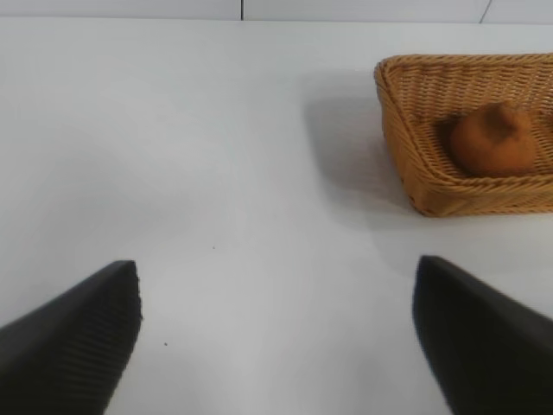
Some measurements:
1. Estimate, in the real 3D scene, the distance from the spot at <266, 311> to the spot at <431, 239>. Answer in a sentence.
That's roughly 18.0 centimeters.
2. Estimate how far the spot at <106, 223> lies from the spot at <492, 367> in the physical scene. Answer in a sentence.
I get 39.8 centimeters.
3. Tell me the distance between the camera and the spot at <183, 47>. Tell me briefly.
Close to 61.9 centimeters.
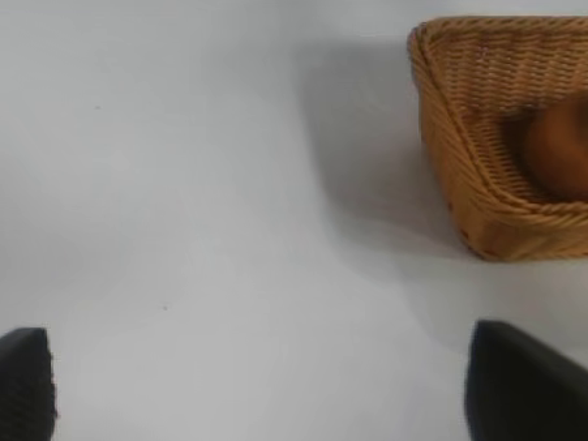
4. Estimate, in the real 3D scene, the distance from the spot at <340, 198> to the spot at <31, 3>. Answer in a sentence.
That's roughly 34.5 centimeters.
5. Estimate how far the spot at <292, 178> lies from the spot at <398, 294> in the physical scene. Answer in a sentence.
I get 12.1 centimeters.
6. Tell me the distance between the camera and the spot at <31, 3>. Tell me briefly.
Close to 60.5 centimeters.
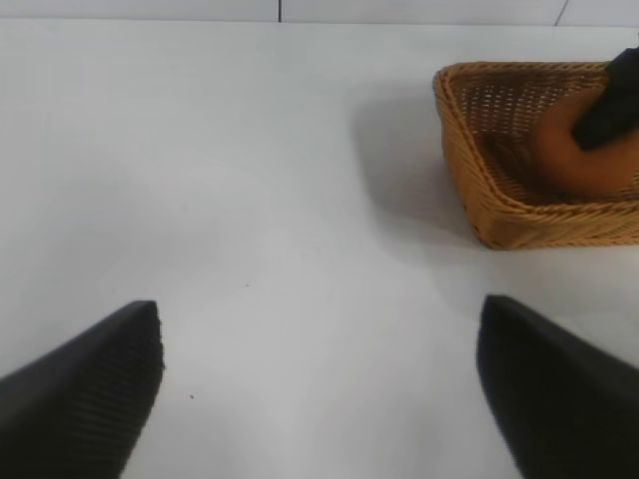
7. Estimate, in the real 3D scene, the distance from the spot at <171, 109> to the spot at <128, 160>. Answer in a sentence.
That's roughly 8.4 centimeters.
8. Estimate how far the spot at <449, 332> lies from the spot at <360, 352> in the physical scene. Answer in a sentence.
I get 7.3 centimeters.
9. Tell me the distance between the camera and the spot at <449, 332>. Tell me briefly.
Close to 40.1 centimeters.
